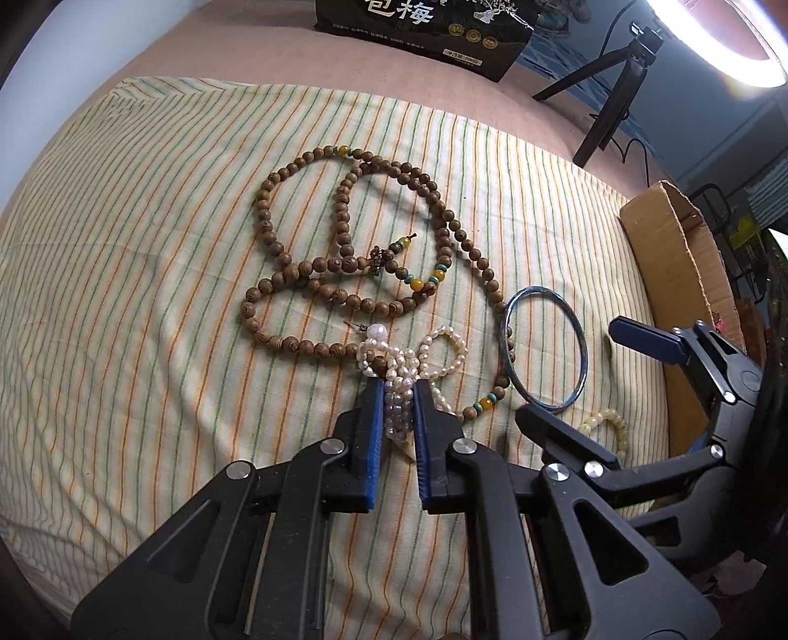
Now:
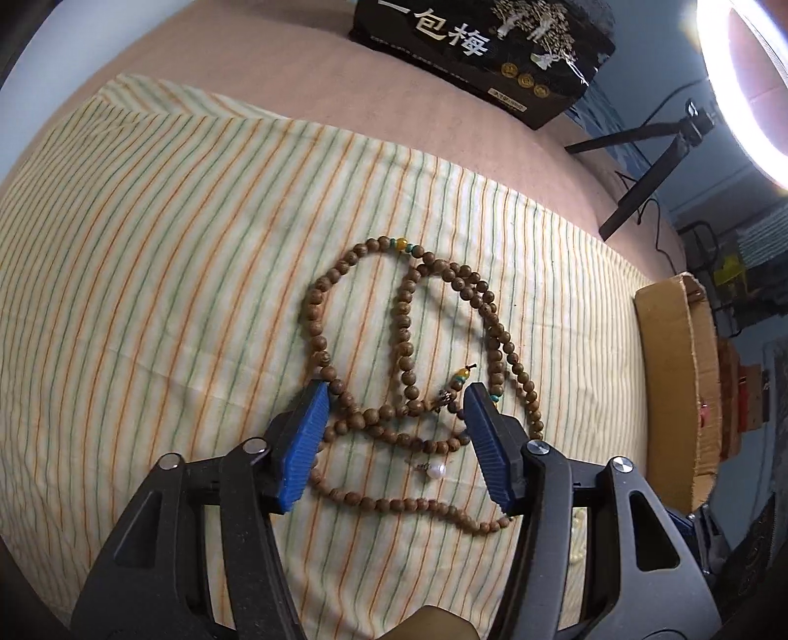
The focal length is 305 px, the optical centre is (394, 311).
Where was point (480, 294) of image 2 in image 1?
[424, 185]
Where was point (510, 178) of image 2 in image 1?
[461, 109]
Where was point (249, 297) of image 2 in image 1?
[217, 193]
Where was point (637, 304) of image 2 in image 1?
[623, 221]
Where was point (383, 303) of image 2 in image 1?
[327, 190]
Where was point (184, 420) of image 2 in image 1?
[151, 284]
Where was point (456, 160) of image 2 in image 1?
[404, 98]
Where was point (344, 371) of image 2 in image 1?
[286, 238]
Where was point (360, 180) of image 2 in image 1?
[313, 115]
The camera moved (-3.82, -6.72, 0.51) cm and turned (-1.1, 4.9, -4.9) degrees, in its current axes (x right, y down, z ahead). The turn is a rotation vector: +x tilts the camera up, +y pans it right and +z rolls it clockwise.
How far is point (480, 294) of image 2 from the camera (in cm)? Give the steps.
Match in image 1: (424, 185)
Lens distortion: too large to triangulate
Depth by eye: about 16.3 cm
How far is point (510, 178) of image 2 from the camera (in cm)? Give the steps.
Match in image 1: (461, 109)
Lens distortion: too large to triangulate
Depth by eye: about 21.6 cm
